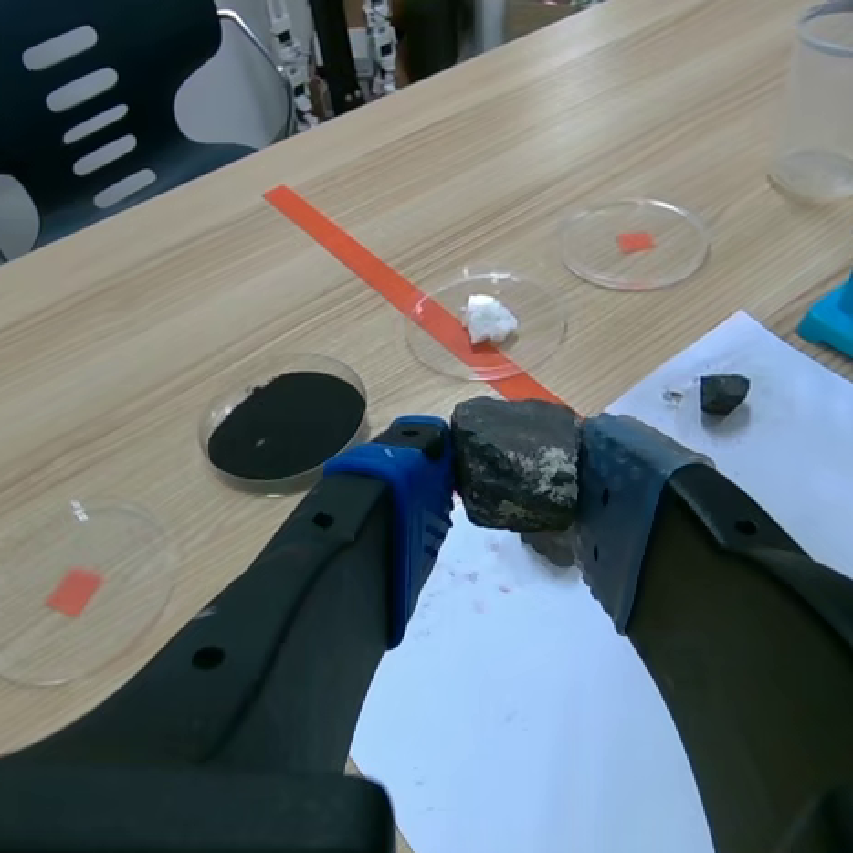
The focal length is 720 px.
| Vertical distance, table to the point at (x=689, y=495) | 0.18 meters. |
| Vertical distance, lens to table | 0.27 meters. |
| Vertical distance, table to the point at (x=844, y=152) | 0.03 meters. |
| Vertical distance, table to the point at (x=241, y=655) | 0.20 meters. |
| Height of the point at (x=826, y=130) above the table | 0.05 meters. |
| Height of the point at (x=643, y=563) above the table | 0.16 meters. |
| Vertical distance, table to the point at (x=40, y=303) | 0.00 meters. |
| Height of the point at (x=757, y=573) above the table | 0.19 meters. |
